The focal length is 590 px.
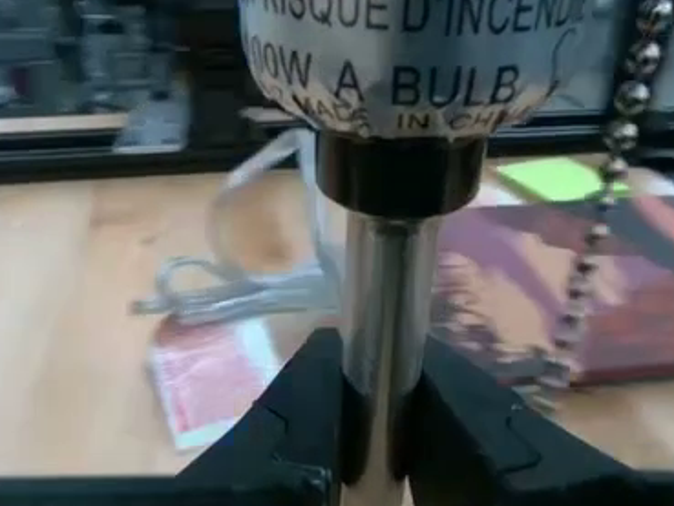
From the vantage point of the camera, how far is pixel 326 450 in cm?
6.2

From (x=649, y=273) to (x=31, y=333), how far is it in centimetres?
31.4

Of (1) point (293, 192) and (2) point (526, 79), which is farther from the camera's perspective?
(1) point (293, 192)

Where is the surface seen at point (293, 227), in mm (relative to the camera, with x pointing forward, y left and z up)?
(388, 29, 17)

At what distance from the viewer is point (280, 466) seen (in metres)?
0.059

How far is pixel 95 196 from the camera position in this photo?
16.38 inches

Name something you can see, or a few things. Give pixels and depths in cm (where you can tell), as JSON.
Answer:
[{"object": "white cable", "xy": [231, 276]}, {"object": "pole", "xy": [368, 413], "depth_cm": 8.2}, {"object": "bead chain", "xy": [610, 158]}, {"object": "socket", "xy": [406, 30], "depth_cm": 5.7}]

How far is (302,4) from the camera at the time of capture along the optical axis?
0.198 feet

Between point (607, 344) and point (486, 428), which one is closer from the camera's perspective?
point (486, 428)

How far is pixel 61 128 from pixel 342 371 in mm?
465

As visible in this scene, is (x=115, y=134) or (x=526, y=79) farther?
(x=115, y=134)

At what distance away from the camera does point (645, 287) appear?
0.298m

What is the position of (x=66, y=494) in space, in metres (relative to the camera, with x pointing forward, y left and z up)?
(0.034, 0.016, -0.014)

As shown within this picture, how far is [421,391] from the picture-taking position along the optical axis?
0.083 metres

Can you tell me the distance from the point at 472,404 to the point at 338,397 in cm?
1.7

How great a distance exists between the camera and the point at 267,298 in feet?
1.001

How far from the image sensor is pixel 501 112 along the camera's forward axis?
0.206 ft

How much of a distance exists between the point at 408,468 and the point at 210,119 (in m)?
0.414
